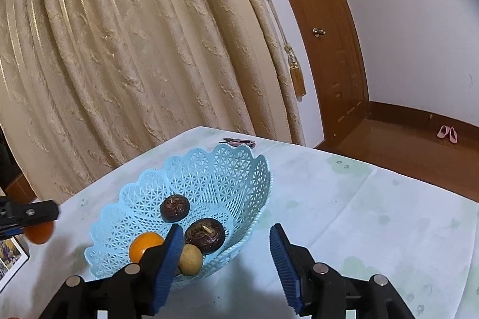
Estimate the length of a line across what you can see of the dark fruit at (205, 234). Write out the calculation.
Physical size ≈ 3.6 cm
Endpoints: (190, 225), (222, 244)
Apparent size = √((222 - 190)² + (244 - 225)²) = 37 px
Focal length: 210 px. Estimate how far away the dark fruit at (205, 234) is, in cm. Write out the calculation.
Depth = focal length × physical size / apparent size = 210 × 3.6 / 37 = 20.4 cm
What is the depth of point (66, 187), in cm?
61.7
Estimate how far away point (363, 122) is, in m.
1.809
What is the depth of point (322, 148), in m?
1.469
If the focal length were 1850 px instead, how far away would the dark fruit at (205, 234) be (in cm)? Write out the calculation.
Depth = focal length × physical size / apparent size = 1850 × 3.6 / 37 = 180.0 cm
